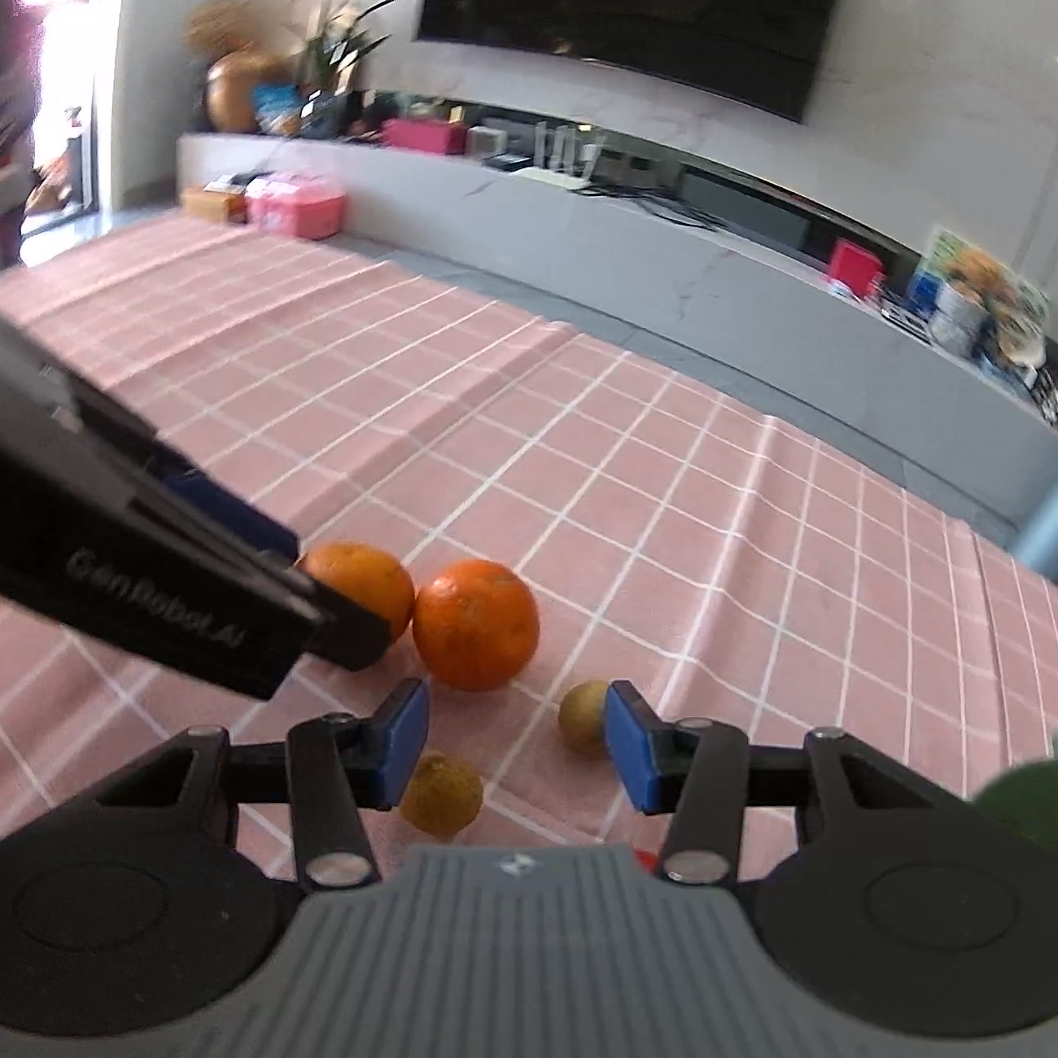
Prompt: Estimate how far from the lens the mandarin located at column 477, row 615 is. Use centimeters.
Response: 18.5 centimeters

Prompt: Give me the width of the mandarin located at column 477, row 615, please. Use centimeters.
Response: 4.1 centimeters

